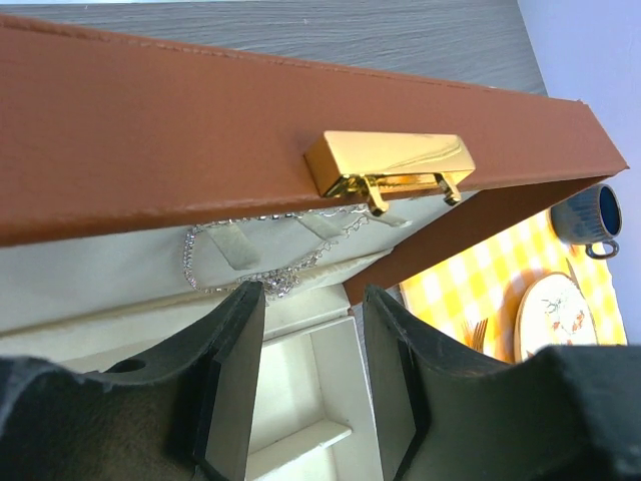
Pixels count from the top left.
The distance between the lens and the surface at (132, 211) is 0.044 m.
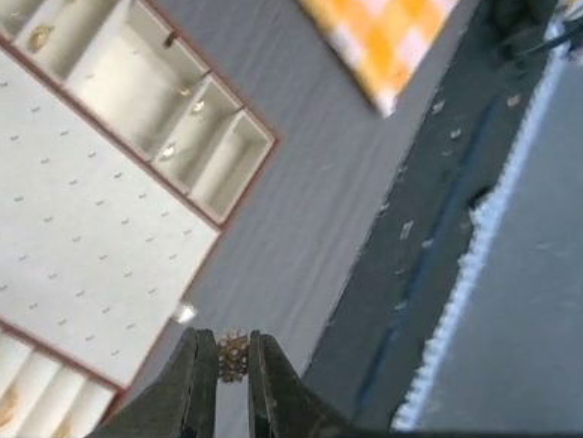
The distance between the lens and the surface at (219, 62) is 0.315 m.
